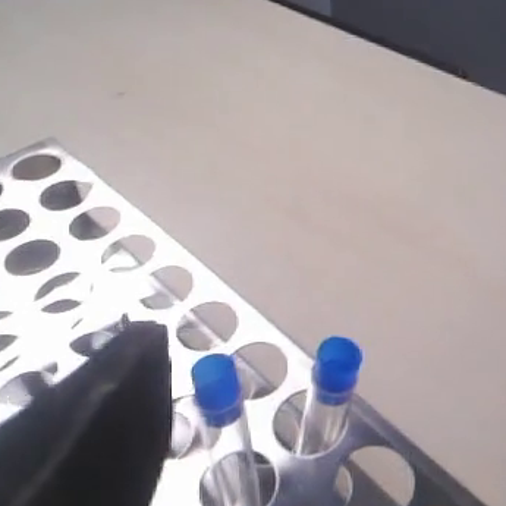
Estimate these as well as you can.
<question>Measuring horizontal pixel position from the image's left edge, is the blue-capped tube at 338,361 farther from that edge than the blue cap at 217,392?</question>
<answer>Yes</answer>
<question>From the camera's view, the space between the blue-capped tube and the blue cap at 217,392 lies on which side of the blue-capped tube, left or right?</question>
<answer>Left</answer>
